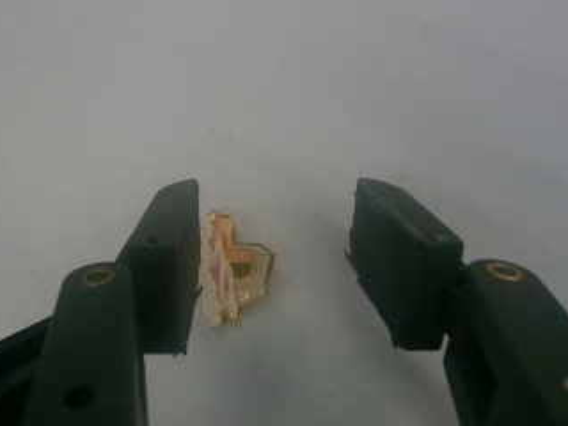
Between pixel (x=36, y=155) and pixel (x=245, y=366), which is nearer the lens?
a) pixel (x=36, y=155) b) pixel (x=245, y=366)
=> b
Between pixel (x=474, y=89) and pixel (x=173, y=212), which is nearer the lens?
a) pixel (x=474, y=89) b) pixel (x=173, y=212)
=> b
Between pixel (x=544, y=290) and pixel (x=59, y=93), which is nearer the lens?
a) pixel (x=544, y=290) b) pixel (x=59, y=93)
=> a
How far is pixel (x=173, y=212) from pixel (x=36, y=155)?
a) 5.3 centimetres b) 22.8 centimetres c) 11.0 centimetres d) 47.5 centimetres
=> c
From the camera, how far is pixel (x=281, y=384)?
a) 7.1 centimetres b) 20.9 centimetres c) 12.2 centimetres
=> c
